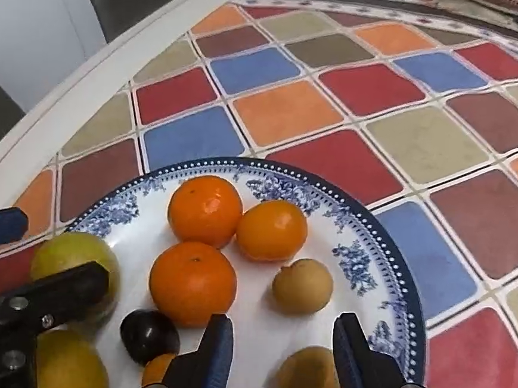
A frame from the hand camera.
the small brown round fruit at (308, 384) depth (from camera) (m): 0.134
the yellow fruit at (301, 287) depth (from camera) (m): 0.156
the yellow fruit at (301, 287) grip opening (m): 0.027
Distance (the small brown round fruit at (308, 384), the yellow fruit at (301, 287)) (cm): 4.2
